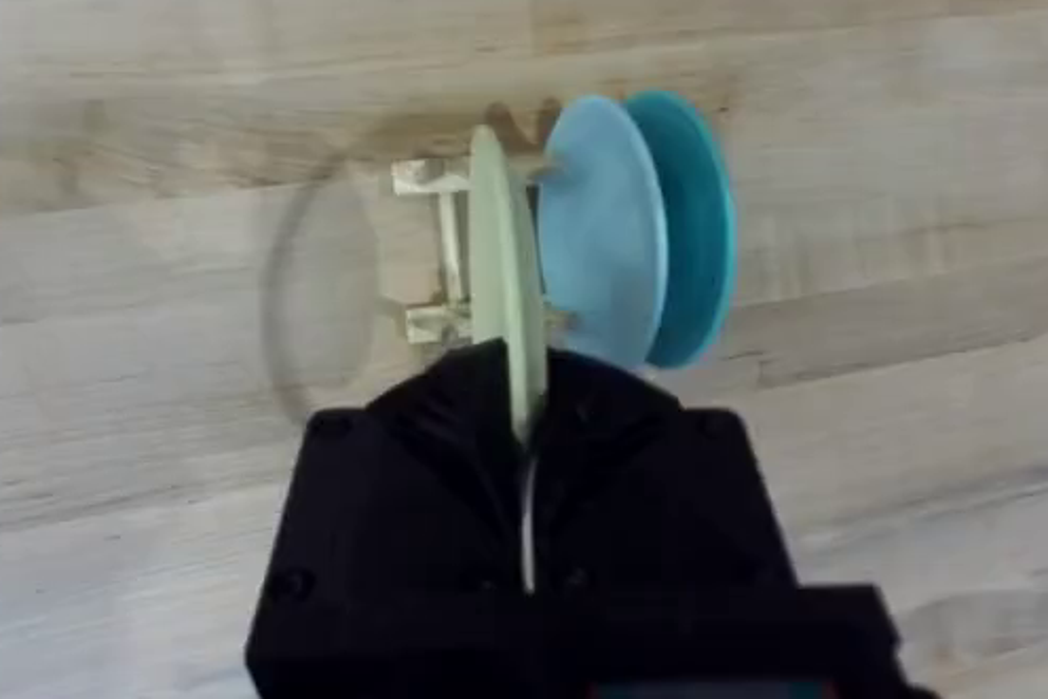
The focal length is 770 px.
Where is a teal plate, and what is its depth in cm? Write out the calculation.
Location: (698, 201)
Endpoints: (673, 93), (697, 354)
Span in the image = √((697 − 673)² + (354 − 93)²) = 262 px
True span ≈ 9.8 cm
Distance from the camera = focal length × true span / span in the image = 770 × 9.8 / 262 = 28.8 cm
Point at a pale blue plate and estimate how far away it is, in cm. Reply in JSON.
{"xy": [599, 224], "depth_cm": 31.9}
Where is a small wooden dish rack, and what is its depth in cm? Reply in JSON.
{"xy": [432, 178], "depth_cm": 35.1}
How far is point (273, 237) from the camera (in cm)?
35.4
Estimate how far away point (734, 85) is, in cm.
39.3
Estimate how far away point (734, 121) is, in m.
0.394
